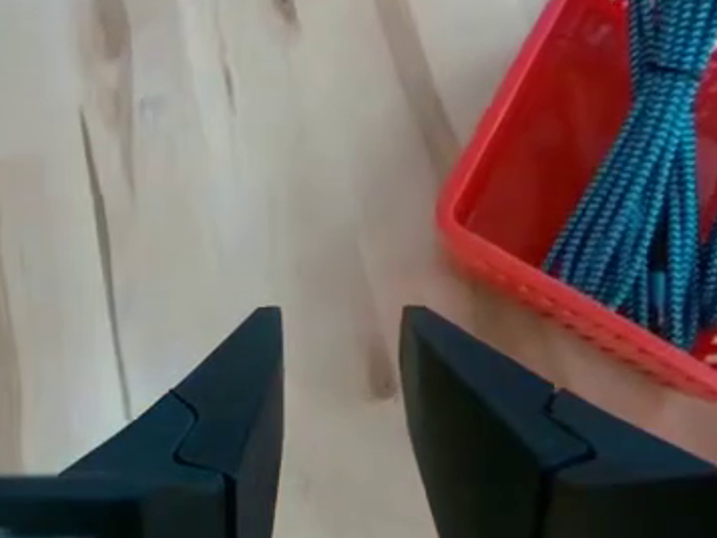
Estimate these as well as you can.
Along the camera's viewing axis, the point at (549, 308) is 0.192 m out.
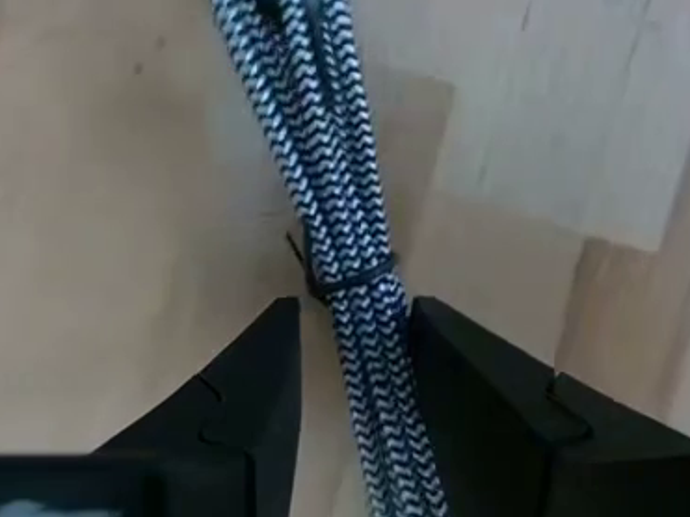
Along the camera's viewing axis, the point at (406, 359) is 0.101 m out.
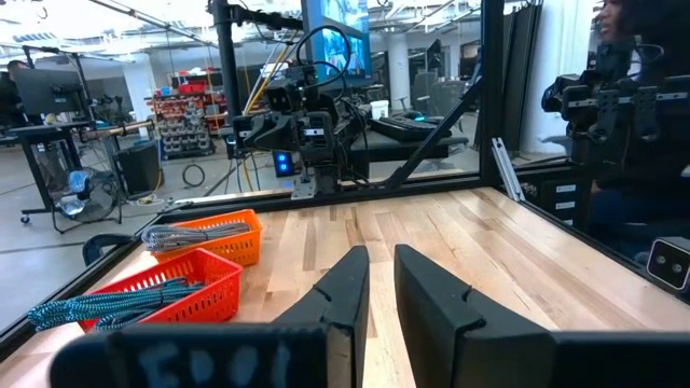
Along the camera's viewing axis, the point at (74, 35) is 4.356 m out.
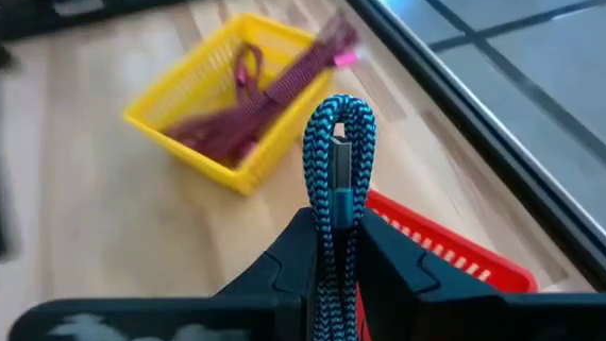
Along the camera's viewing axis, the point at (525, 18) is 1.775 m out.
